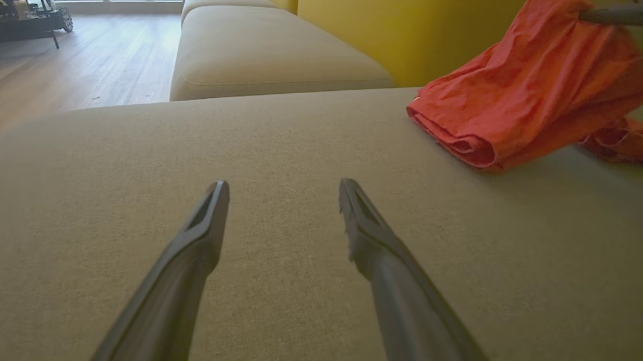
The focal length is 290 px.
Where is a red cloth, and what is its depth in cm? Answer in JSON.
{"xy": [558, 80], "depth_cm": 28.1}
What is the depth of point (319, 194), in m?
0.264
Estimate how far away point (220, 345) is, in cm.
16.6
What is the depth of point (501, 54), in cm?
33.1
